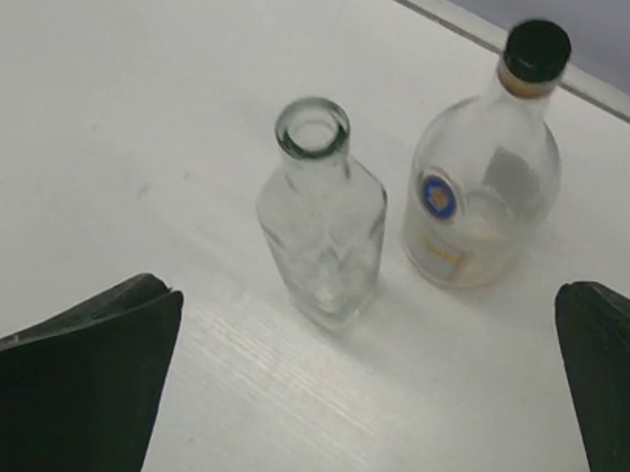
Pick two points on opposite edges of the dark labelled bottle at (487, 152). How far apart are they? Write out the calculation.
True size ≈ 8.0 cm
Edges: (418, 146), (559, 159)
Apparent size = sqrt((559 - 418)^2 + (159 - 146)^2) = 142 px
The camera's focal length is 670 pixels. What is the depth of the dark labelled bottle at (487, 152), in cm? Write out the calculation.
Depth = focal length * true size / apparent size = 670 * 8.0 / 142 = 37.7 cm
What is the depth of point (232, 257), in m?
0.509
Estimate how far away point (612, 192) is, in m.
0.538
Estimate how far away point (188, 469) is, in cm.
45.3
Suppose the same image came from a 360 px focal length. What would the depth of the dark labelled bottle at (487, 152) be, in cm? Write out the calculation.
Depth = focal length * true size / apparent size = 360 * 8.0 / 142 = 20.3 cm
